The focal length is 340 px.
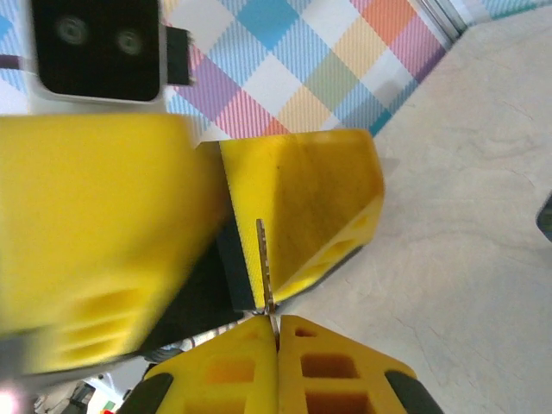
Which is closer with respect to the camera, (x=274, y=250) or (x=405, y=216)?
(x=274, y=250)

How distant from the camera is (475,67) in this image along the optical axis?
1.756ft

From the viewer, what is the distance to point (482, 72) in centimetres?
51.3

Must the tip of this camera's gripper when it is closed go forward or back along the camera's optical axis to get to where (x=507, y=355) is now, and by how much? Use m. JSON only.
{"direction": "forward", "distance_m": 0.170}

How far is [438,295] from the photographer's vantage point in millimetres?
340

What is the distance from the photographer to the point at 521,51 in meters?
0.473

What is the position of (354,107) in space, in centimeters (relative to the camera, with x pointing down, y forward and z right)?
(-21.3, 71.4, 17.3)

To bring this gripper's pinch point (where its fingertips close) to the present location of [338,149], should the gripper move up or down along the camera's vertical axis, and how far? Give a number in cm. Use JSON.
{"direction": "up", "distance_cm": 4.8}

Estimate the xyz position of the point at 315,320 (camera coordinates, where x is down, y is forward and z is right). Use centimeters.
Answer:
(15.5, 46.6, 6.0)

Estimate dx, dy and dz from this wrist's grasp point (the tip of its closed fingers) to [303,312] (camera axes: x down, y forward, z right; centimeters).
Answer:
(11.9, 40.5, 4.4)

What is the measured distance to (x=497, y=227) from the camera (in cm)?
33.5

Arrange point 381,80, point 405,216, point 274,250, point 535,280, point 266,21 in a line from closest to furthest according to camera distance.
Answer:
point 274,250
point 535,280
point 405,216
point 266,21
point 381,80

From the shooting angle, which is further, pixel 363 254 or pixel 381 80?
pixel 381 80

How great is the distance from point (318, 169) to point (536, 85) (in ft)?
1.561

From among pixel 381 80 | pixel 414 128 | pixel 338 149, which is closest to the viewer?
pixel 338 149

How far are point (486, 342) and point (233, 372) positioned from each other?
0.948ft

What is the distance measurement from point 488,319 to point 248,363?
297 mm

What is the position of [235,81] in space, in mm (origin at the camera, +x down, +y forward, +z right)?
(-244, 651, -69)

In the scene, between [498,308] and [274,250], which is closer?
[274,250]

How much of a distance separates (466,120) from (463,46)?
0.753ft

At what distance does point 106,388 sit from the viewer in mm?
391

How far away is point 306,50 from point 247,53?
11.6cm

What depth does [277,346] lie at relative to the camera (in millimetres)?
73

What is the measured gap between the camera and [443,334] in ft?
1.025

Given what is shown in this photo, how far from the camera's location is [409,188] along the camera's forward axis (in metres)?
0.481

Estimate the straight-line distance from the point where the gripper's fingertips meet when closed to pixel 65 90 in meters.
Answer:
0.104

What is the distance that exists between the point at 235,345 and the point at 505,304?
0.301 m
